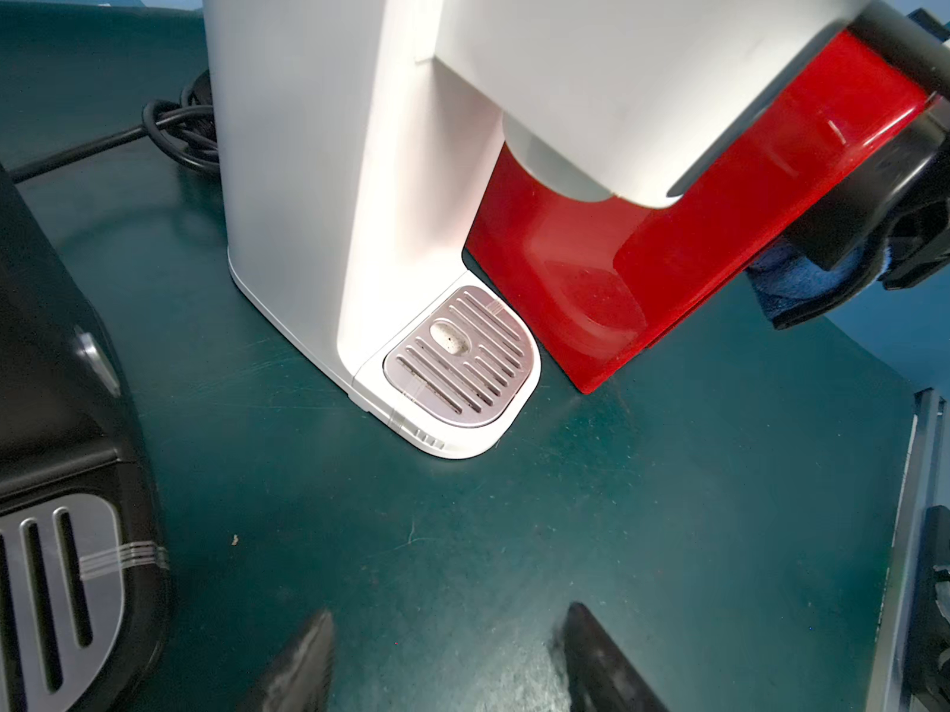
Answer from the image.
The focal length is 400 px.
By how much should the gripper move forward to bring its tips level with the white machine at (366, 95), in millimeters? 80 mm.
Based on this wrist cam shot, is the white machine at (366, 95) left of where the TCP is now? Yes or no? Yes.
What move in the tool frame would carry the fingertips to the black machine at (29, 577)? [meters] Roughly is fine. Left by 0.14 m, down by 0.03 m, forward by 0.03 m.
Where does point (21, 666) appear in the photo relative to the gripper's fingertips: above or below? Below.
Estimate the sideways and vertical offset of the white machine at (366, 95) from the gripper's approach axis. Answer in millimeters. Left by 25 mm, up by 102 mm.
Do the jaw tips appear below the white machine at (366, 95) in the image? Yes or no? Yes.
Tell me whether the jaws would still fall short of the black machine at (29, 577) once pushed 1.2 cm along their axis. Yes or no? Yes.
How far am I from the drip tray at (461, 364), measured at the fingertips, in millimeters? 142 mm.
